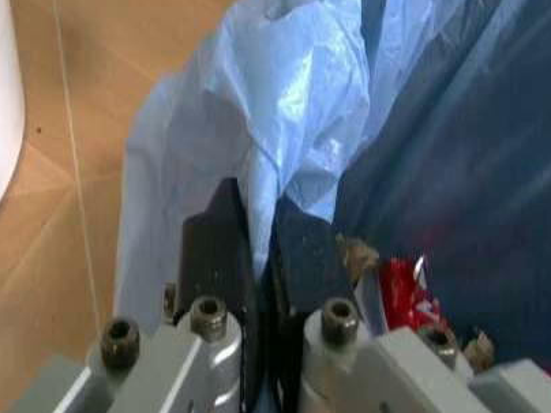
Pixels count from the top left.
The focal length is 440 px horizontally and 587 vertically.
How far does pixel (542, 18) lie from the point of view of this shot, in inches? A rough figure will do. 7in
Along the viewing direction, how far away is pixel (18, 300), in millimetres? 375mm
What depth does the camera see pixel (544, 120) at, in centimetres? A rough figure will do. 21cm
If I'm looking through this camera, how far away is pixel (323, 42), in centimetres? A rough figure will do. 12cm
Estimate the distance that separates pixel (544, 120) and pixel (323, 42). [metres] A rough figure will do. 0.14m
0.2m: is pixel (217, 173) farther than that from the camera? No
